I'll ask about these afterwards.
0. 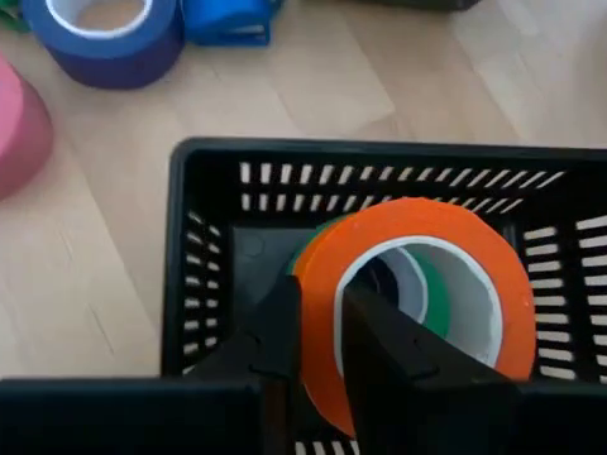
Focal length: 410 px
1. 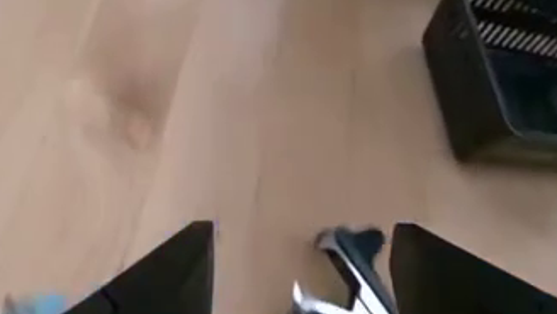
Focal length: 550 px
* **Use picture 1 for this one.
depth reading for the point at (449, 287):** 8.2 cm
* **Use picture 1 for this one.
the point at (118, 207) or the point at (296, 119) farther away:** the point at (296, 119)
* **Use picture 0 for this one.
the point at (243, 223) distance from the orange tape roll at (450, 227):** 9.0 cm
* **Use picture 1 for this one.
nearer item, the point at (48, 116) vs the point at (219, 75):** the point at (48, 116)
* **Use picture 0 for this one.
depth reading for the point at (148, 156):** 17.3 cm
